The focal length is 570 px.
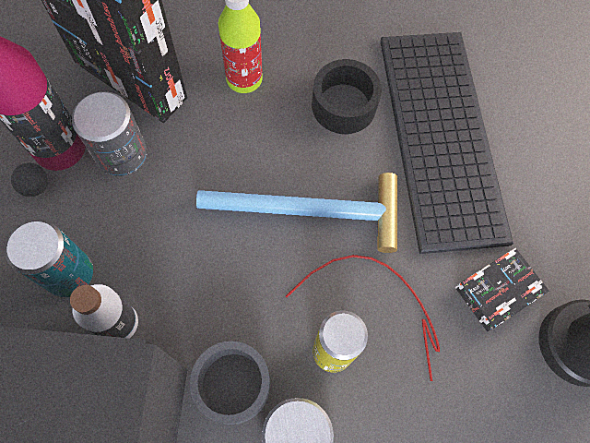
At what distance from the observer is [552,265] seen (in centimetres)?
79.1

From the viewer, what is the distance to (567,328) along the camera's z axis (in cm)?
72.5

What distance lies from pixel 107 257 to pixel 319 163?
0.325 m

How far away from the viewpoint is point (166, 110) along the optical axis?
2.743 ft

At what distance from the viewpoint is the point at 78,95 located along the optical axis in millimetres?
866

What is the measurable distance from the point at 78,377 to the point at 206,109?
467mm

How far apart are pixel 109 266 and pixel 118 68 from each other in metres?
0.271

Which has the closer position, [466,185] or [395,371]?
[395,371]

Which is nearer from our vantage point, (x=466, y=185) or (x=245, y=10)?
(x=245, y=10)

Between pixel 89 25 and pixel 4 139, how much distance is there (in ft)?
0.784

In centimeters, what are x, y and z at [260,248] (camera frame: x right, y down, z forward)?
(-4.8, 3.8, 78.8)

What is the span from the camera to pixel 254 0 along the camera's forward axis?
0.939 m

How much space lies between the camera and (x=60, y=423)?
0.508m

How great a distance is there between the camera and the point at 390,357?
0.740 meters

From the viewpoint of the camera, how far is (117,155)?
762mm

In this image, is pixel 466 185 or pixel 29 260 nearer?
pixel 29 260

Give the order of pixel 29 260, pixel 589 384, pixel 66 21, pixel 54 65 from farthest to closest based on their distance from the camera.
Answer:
pixel 54 65, pixel 66 21, pixel 589 384, pixel 29 260

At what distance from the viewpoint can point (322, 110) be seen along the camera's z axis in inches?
32.42

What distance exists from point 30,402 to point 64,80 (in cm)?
53.5

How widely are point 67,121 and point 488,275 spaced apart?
23.46 inches

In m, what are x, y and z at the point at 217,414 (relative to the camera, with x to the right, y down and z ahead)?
(-0.091, 0.225, 0.664)

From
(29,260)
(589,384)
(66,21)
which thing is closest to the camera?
(29,260)

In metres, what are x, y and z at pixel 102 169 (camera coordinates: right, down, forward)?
(-0.272, -0.074, 0.808)
